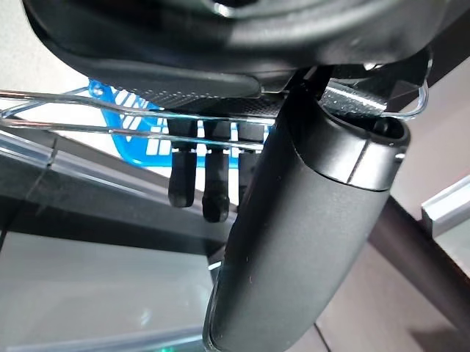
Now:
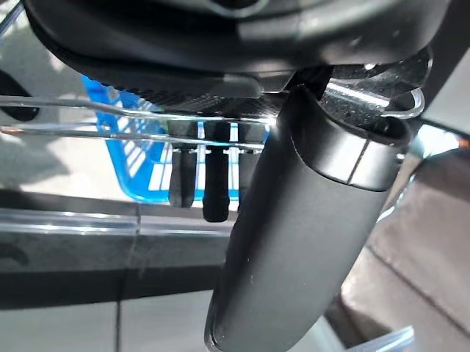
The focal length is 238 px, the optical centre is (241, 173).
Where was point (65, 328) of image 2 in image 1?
out of view
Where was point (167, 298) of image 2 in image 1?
[62, 242]
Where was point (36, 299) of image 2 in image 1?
out of view
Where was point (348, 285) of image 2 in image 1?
hidden
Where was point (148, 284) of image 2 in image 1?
[45, 223]
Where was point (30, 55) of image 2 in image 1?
out of view
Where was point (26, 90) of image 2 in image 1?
out of view
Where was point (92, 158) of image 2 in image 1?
[16, 67]
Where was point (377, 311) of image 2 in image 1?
hidden
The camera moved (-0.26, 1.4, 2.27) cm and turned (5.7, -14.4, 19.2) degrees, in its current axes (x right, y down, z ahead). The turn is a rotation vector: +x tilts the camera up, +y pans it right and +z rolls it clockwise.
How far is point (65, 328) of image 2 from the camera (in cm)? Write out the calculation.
Same point in image 1: out of view, so can't triangulate
Depth by eye: about 61.5 cm
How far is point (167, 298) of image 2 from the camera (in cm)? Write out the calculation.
Same point in image 1: (62, 242)
Lens distortion: small
Corrected for the turn = (62, 242) rotated by (-5.7, 14.4, -19.2) degrees = (168, 299)
Shift in x = 168 - 167 = 1 px, too small to triangulate
Depth by eye: about 79.6 cm
